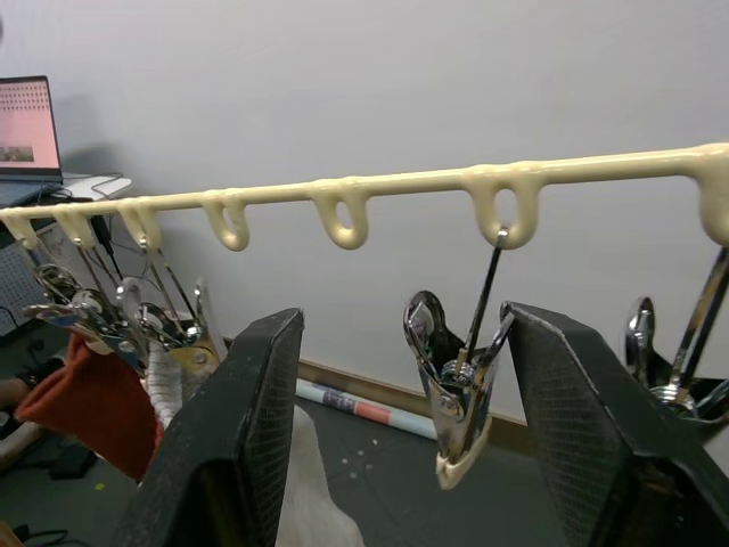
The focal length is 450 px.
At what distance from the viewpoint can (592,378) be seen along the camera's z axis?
69 millimetres

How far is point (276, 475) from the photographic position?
0.077 metres

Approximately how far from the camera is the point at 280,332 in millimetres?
84

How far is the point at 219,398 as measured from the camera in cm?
6.9

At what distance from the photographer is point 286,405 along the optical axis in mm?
85

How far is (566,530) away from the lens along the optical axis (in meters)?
0.075

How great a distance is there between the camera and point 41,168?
39.41 inches

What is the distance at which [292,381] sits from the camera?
0.295 feet

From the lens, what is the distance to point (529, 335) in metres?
0.093
